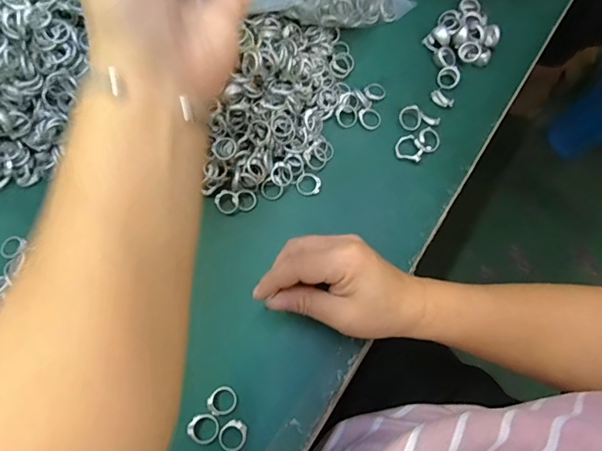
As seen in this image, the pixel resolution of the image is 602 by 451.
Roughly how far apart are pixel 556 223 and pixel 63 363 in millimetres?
1303

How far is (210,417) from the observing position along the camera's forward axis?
1.088 ft

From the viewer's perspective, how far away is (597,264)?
115.2cm

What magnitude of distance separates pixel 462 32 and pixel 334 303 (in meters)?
0.316

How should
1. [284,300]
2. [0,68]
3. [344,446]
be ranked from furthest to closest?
[344,446]
[0,68]
[284,300]

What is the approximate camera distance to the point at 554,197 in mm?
1205

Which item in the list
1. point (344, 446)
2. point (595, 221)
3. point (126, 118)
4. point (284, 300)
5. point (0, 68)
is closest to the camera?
point (126, 118)

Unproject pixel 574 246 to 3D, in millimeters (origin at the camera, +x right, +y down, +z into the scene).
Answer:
(739, 56, 1173)

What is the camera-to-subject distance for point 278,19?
408 mm

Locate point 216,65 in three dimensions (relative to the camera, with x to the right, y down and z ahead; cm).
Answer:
(-4.0, -7.6, 21.1)

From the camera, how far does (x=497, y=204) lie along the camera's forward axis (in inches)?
49.21

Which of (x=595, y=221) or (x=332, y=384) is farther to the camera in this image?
(x=595, y=221)

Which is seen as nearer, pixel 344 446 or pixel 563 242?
pixel 344 446

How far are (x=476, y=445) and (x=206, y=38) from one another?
0.288 m

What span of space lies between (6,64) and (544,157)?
1243mm

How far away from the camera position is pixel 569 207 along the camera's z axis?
1194 mm

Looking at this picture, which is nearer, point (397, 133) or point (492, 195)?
point (397, 133)

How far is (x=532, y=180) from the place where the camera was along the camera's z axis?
122.6 cm

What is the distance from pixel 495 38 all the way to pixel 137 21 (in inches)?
15.07

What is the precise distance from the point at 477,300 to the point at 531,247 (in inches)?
40.42

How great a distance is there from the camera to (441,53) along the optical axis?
44.5 cm

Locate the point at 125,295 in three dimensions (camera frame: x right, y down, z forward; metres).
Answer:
(-0.070, 0.028, 0.178)

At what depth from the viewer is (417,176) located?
406 mm
